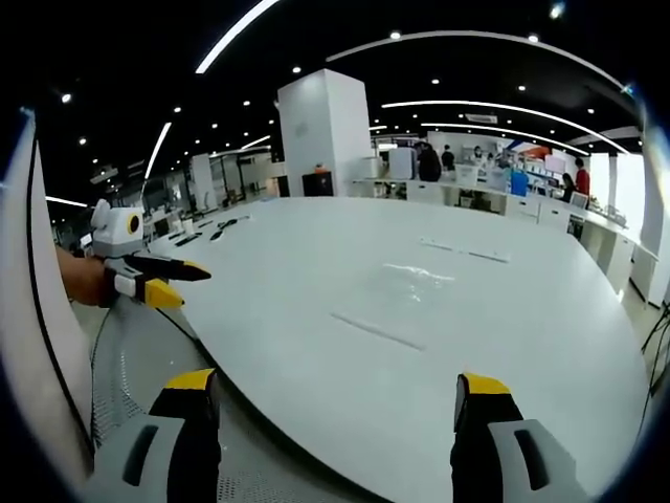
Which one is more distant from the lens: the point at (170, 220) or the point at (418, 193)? point at (170, 220)
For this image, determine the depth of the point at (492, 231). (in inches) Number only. 26.6
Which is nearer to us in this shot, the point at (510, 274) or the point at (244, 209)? point at (510, 274)
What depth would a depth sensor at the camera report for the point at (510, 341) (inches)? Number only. 9.9
